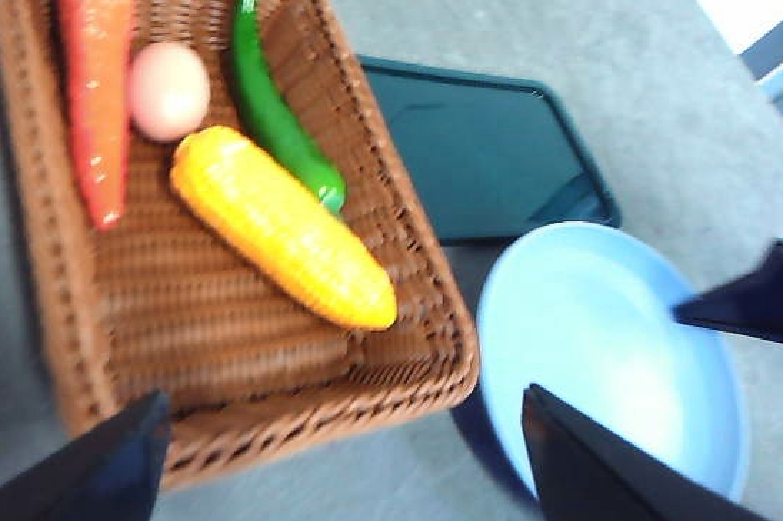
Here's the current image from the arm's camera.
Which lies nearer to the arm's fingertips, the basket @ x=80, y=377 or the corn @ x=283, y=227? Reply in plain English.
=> It would be the basket.
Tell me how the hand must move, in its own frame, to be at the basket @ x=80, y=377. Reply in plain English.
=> Move the gripper 95 mm to the left, 51 mm down and 93 mm forward.
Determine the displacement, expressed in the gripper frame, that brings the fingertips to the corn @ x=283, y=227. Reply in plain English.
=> Using the gripper's own axes, the move from the fingertips to the corn @ x=283, y=227 is 33 mm to the left, 30 mm down and 195 mm forward.
